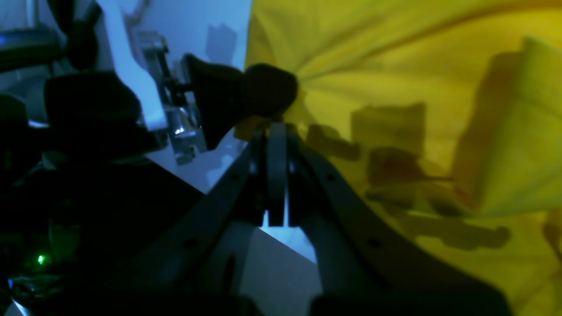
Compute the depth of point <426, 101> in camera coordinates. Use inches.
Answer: I'd estimate 6.0 inches.
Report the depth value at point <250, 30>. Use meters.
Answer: Its depth is about 0.200 meters.
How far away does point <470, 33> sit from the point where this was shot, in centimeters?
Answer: Around 13.0 centimeters.
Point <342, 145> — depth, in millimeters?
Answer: Roughly 190 millimeters.
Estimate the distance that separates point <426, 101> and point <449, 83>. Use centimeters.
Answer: ~1.5 centimeters
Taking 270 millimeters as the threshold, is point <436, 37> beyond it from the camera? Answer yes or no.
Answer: No
